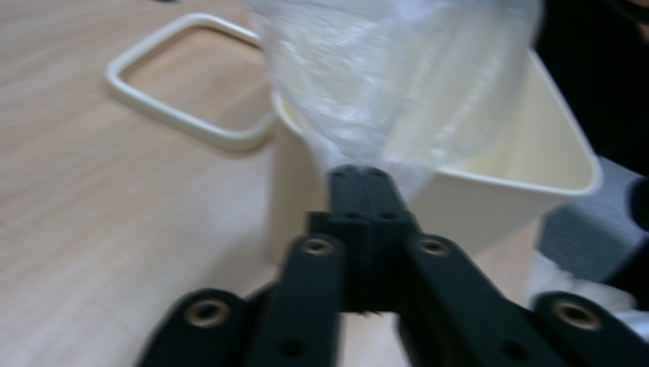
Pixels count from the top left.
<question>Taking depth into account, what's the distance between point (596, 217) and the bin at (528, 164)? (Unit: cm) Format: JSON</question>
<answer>{"estimate_cm": 140.6}</answer>
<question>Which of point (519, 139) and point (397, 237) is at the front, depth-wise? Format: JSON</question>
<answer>{"estimate": "point (397, 237)"}</answer>
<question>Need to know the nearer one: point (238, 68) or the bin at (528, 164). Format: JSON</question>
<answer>{"estimate": "bin at (528, 164)"}</answer>
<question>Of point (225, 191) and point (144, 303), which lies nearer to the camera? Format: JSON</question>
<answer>{"estimate": "point (144, 303)"}</answer>
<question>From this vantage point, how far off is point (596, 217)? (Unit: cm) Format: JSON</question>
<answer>{"estimate_cm": 126.0}</answer>
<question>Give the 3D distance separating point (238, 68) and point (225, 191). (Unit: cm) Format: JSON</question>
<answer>{"estimate_cm": 16.3}</answer>
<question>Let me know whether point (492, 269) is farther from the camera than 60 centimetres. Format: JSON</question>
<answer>{"estimate": false}</answer>
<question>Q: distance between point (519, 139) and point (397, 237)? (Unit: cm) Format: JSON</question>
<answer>{"estimate_cm": 17.7}</answer>
